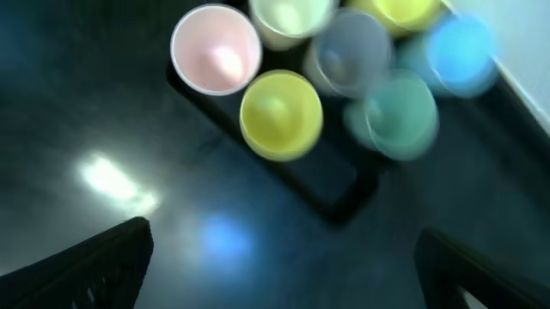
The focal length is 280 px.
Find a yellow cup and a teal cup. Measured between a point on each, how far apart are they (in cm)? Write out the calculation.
Yellow cup: pixel (281, 115), depth ≈ 29.4 cm
Teal cup: pixel (400, 112), depth ≈ 30.6 cm
Difference in the image plane ≈ 13.1 cm
Depth difference = 30.6 - 29.4 = 1.2 cm
Total distance = √(difference in the image plane² + depth difference²) = √(13.1² + 1.2²) = 13.2 cm
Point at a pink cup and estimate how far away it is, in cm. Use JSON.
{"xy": [215, 49], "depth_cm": 28.3}
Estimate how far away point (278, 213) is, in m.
0.355
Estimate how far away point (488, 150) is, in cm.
41.1
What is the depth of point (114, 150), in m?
0.314
